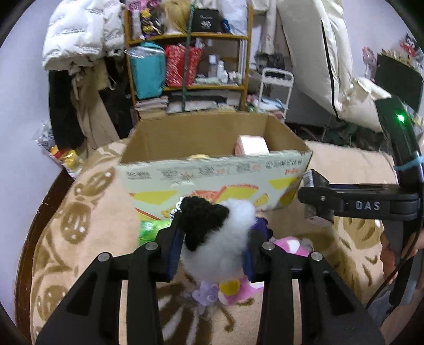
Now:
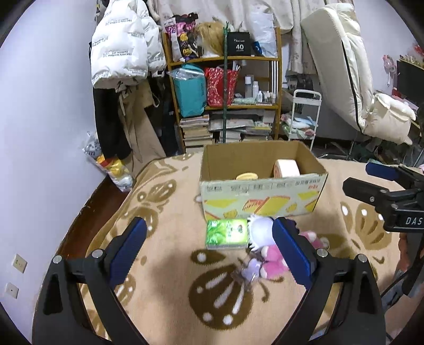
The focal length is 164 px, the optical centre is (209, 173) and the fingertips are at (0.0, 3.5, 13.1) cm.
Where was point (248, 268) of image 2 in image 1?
[200, 289]
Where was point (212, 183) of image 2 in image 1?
[133, 167]
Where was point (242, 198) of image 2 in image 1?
[183, 189]
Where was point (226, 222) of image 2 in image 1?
[165, 224]
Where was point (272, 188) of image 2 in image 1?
[229, 173]
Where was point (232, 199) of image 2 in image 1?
[169, 191]
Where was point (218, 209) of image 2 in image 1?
[152, 206]
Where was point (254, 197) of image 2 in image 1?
[202, 187]
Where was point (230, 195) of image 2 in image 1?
[166, 185]
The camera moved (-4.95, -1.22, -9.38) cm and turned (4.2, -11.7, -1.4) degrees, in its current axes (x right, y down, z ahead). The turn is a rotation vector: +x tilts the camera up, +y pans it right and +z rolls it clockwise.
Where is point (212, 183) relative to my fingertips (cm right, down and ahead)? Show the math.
Match in image 1: (133, 167)
Lens distortion: too large to triangulate
Depth ≈ 26.4 cm
Right of the camera = (x - centre x) * depth / focal length = (212 - 209) * 26.4 / 164 = 0.5 cm
Down from the camera = (y - centre y) * depth / focal length = (183 - 173) * 26.4 / 164 = 1.6 cm
From the fingertips = (right, down, depth) - fingertips = (0.5, 1.6, 26.4) - (0.0, 3.5, 13.1) = (0.5, -1.9, 13.3) cm
Between the fingers? no
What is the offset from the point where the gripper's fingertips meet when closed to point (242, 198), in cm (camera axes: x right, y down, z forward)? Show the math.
Match in image 1: (183, 189)
Lens distortion: small
Without the rotation = (183, 189) rotated by (-4.2, 11.7, 1.4) degrees = (216, 201)
Shift in x = 216 - 242 = -26 px
Pixels from centre = 216 - 209 = 7 px
Depth = (focal length * move right - pixels from centre * move ahead) / shift = (164 * (-4.95) - 7 * (-9.38)) / (-26) = (-811.8 - (-65.66)) / (-26) = -746.14 / (-26) = 28.7 cm
Right of the camera = (x - centre x) * depth / focal length = (242 - 209) * 28.7 / 164 = 5.8 cm
Down from the camera = (y - centre y) * depth / focal length = (198 - 173) * 28.7 / 164 = 4.4 cm
From the fingertips = (right, down, depth) - fingertips = (5.8, 4.4, 28.7) - (0.0, 3.5, 13.1) = (5.8, 0.9, 15.6) cm
Between the fingers? no
